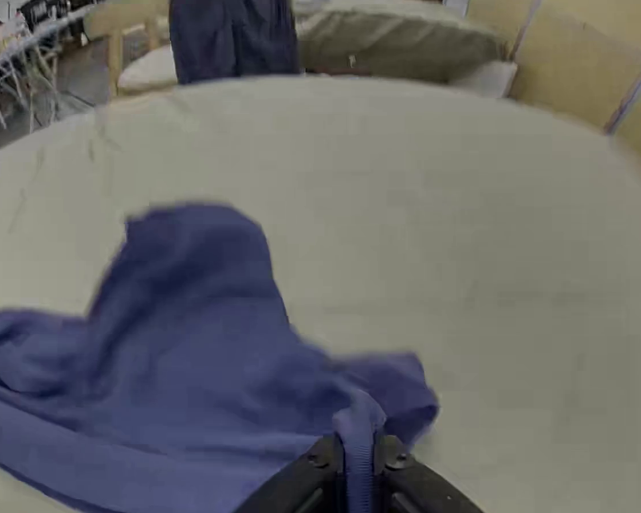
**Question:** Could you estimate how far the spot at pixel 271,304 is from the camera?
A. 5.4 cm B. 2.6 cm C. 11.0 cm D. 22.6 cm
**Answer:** D

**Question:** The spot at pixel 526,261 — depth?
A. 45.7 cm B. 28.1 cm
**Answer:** B

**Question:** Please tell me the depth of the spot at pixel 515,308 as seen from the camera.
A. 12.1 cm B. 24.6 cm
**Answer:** B

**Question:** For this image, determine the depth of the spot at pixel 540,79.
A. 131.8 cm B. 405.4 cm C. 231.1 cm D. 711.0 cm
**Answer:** A

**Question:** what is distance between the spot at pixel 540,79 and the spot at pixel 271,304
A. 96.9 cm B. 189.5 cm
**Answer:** B

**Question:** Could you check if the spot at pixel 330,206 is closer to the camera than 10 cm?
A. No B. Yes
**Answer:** A

